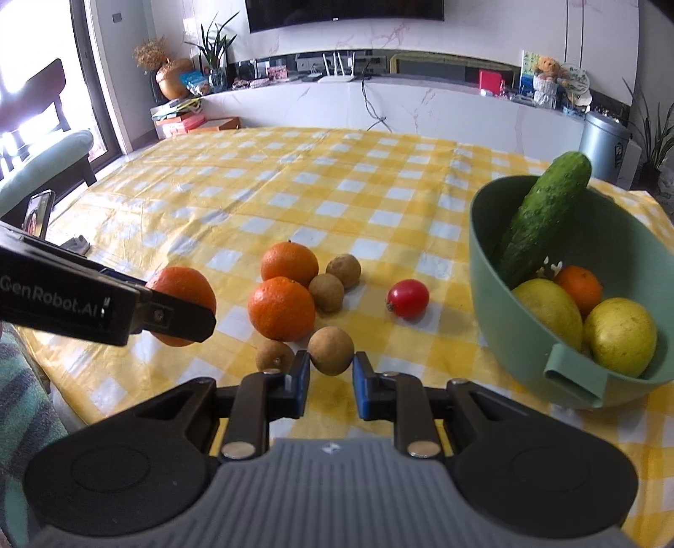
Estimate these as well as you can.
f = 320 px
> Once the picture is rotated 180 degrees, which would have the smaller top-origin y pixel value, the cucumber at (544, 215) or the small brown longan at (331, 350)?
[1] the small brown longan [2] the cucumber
[1] the small brown longan
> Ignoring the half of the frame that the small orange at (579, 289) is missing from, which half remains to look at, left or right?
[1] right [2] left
[1] right
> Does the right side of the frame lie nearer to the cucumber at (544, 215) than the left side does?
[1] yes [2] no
[1] yes
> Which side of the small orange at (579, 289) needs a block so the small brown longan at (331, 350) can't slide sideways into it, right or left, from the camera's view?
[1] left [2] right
[1] left
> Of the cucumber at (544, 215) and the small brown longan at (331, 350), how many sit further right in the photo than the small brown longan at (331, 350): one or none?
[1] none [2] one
[2] one
